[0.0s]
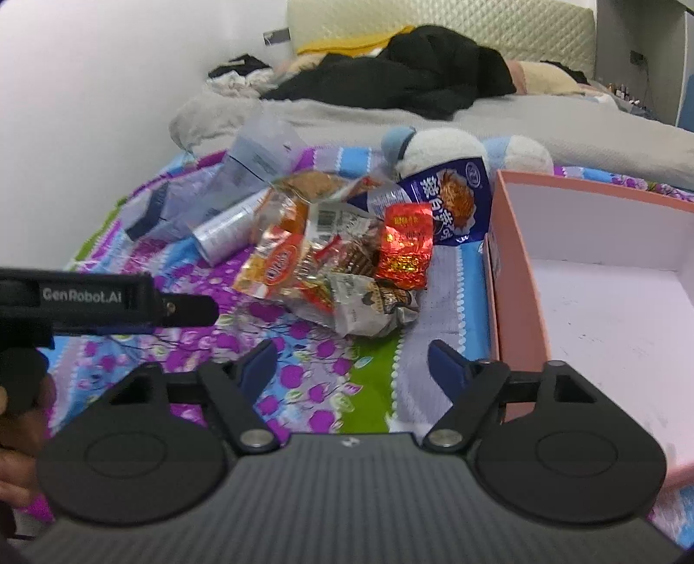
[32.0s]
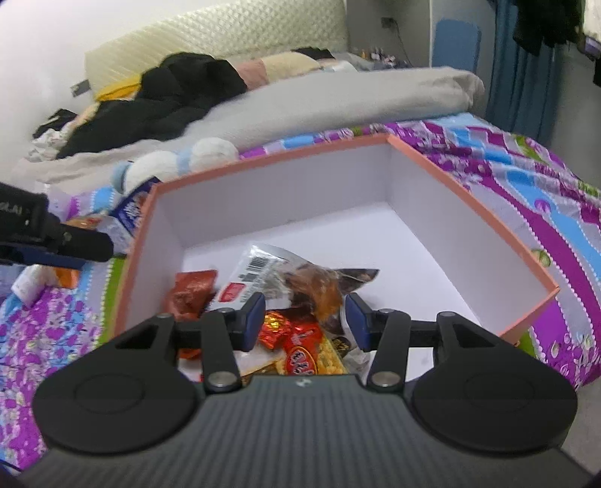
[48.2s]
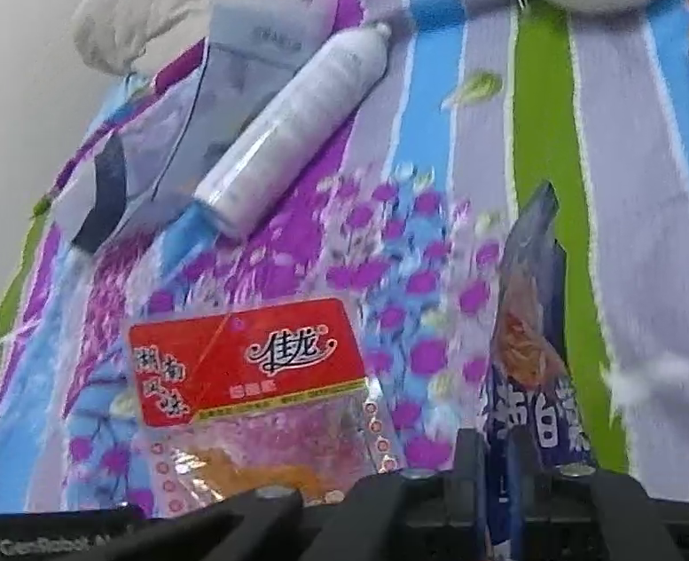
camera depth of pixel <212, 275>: 51.8 cm
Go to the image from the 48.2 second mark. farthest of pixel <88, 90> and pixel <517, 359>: Pixel <88, 90>
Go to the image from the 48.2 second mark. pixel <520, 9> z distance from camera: 52.8 cm
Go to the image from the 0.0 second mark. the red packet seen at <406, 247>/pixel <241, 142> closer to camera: The red packet seen at <406, 247>
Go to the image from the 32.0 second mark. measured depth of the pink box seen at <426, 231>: 34.8 cm
